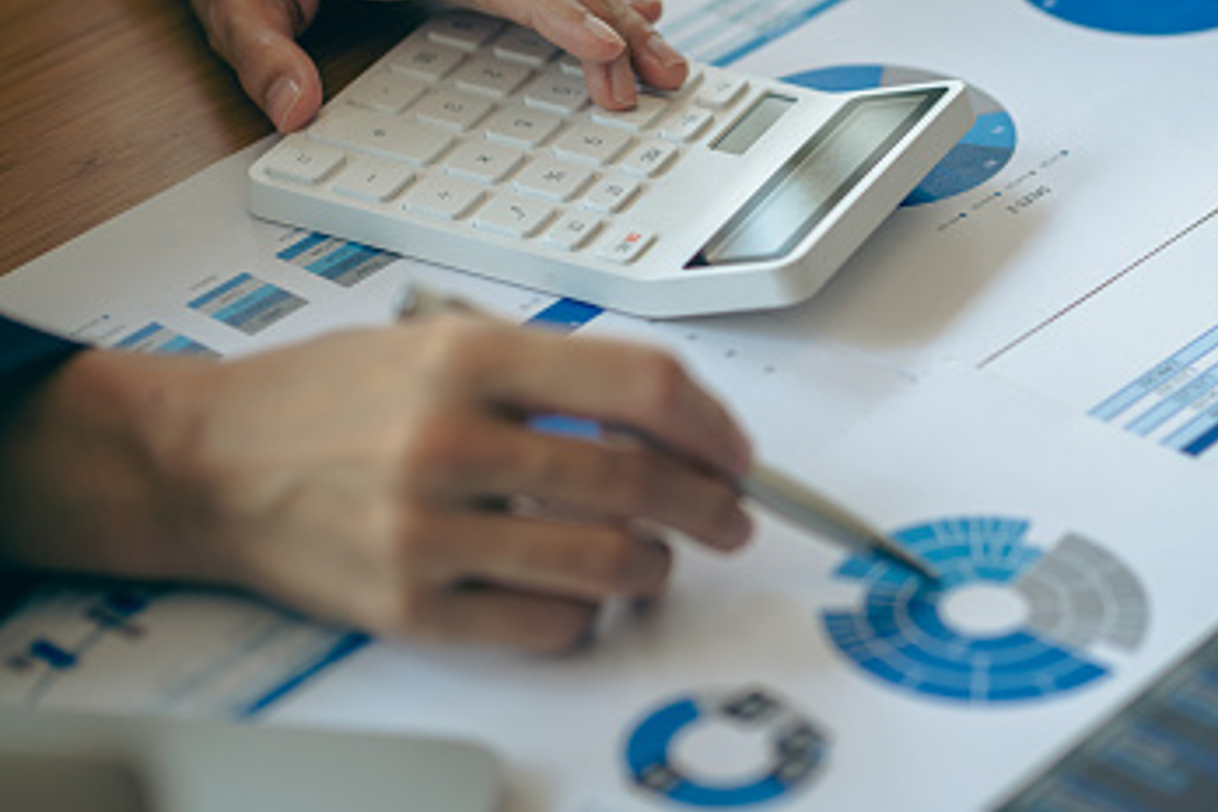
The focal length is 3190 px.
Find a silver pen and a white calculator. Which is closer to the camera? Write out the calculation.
Silver pen: pixel (754, 481), depth ≈ 63.8 cm
White calculator: pixel (600, 173), depth ≈ 73.0 cm
Comparison: 63.8 < 73.0
Closer: silver pen
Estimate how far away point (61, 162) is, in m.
0.779
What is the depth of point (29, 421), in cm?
66.7
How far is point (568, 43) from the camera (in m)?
0.747
